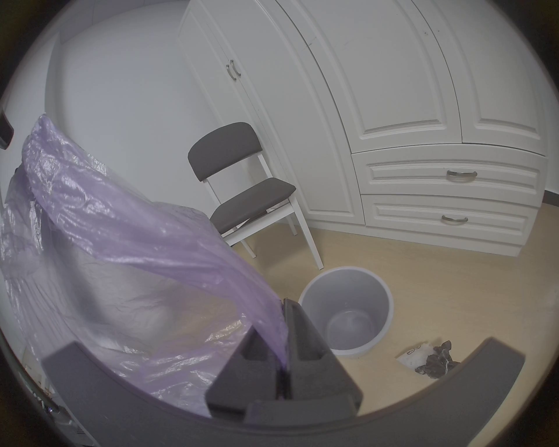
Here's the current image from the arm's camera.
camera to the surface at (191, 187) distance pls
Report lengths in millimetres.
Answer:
Around 1030 millimeters
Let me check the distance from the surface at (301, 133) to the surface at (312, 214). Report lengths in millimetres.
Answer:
Around 478 millimeters
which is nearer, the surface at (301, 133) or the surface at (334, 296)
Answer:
The surface at (334, 296)
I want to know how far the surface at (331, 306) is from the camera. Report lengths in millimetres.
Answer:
Around 455 millimeters
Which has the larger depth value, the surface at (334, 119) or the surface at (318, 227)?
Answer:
The surface at (318, 227)
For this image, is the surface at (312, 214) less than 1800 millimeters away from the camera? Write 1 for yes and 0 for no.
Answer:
1
